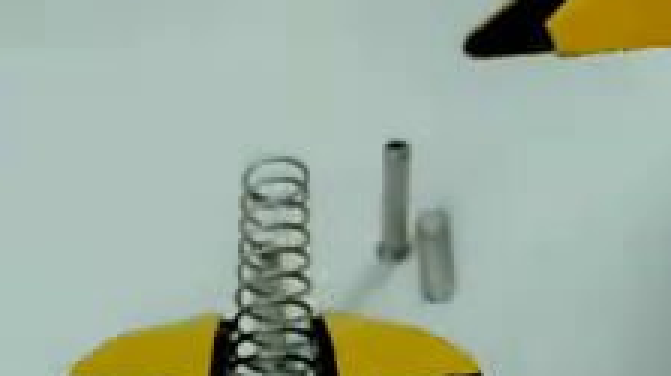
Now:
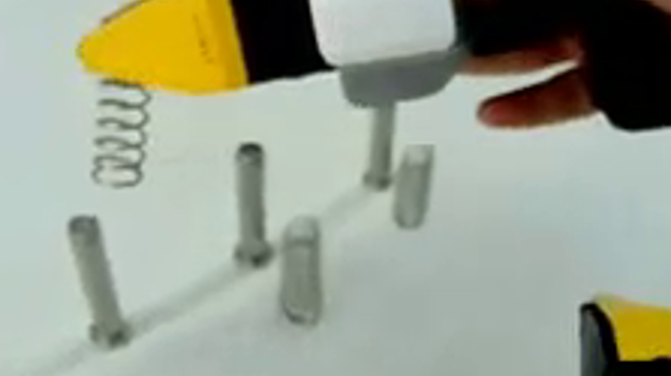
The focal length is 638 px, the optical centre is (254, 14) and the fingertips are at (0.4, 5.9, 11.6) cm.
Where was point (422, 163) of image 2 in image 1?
[439, 230]
